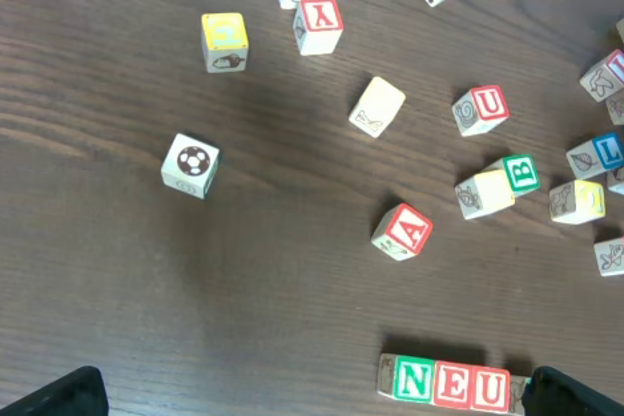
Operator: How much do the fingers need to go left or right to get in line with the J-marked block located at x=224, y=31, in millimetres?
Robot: 63mm to the left
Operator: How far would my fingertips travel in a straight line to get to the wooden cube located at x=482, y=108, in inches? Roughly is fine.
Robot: 13in
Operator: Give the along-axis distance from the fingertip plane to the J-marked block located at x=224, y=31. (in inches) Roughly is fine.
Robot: 11in
